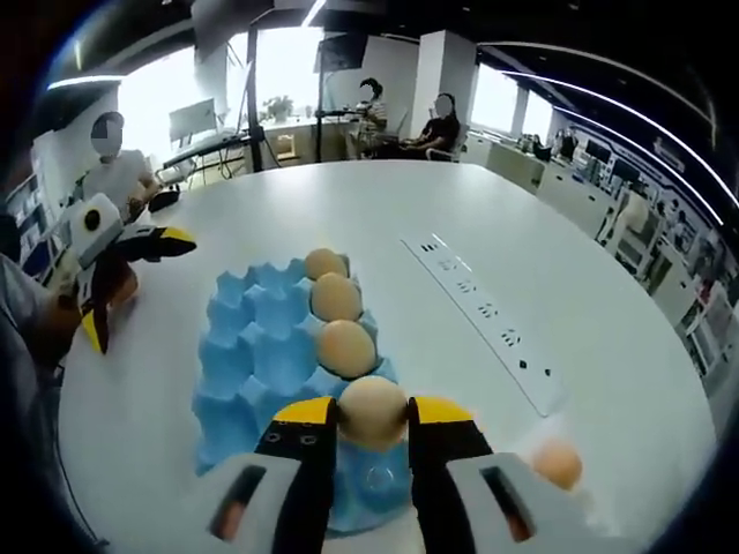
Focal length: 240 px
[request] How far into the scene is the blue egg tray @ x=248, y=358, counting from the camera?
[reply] approximately 0.159 m
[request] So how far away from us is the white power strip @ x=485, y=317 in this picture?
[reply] approximately 0.245 m
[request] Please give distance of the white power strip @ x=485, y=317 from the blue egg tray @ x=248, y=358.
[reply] approximately 0.233 m
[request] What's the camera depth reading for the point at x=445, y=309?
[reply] approximately 0.250 m
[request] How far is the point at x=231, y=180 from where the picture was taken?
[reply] approximately 0.534 m
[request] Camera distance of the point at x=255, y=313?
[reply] approximately 0.189 m
